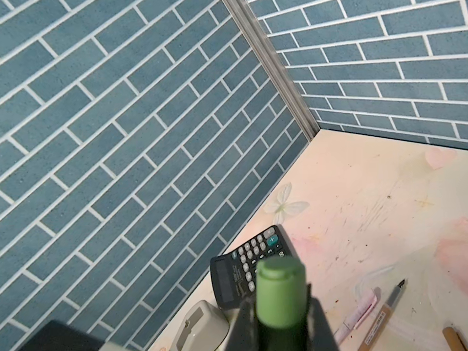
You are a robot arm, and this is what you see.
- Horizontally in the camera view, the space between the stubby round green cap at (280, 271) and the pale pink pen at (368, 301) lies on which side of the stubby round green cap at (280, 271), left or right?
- right
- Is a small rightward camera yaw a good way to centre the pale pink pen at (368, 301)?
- yes
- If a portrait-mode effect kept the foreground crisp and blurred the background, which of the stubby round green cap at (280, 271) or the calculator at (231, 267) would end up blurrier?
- the calculator
